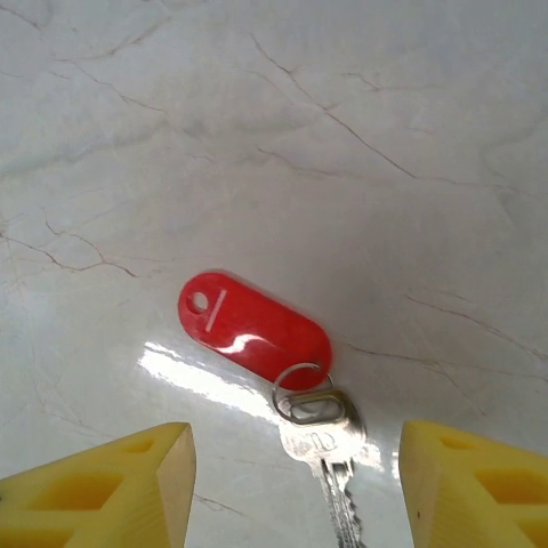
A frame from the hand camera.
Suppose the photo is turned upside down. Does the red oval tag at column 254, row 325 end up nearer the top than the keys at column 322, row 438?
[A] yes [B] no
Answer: [B]
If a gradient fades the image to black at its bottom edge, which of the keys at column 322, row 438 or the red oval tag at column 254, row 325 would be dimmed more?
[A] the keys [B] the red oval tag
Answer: [A]
